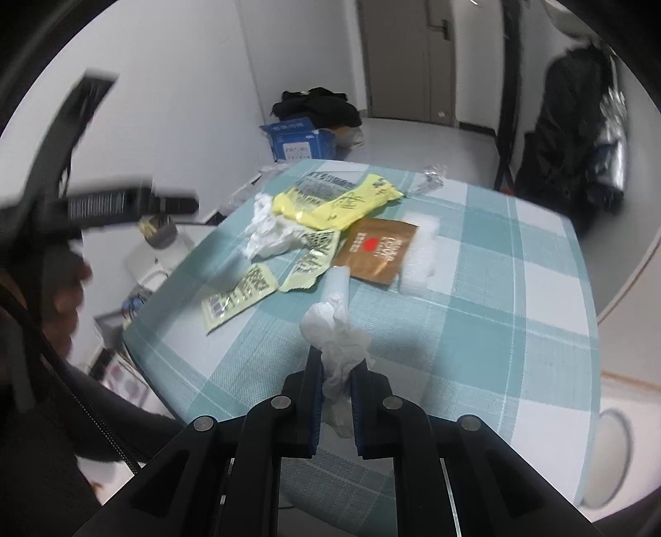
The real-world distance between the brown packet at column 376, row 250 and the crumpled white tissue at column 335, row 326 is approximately 10.6 cm.
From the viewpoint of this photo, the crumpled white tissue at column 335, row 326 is 11.4 cm away.
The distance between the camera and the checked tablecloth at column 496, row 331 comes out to 16.2 cm.
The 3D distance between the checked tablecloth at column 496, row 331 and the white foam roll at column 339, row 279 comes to 12.7 cm.
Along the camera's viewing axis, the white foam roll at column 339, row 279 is 19.3 cm out.
